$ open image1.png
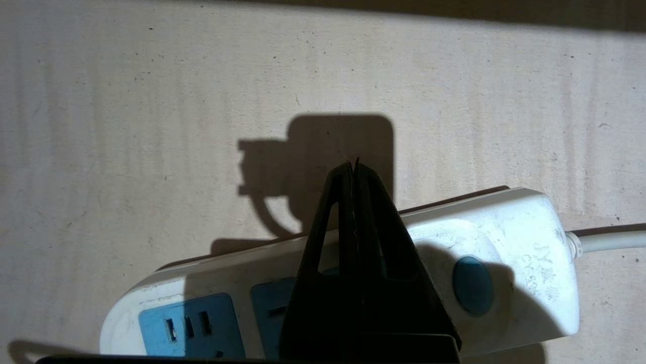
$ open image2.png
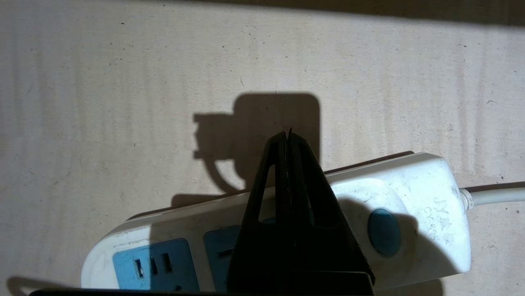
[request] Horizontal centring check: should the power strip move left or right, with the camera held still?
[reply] left
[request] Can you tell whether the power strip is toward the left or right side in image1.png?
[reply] right
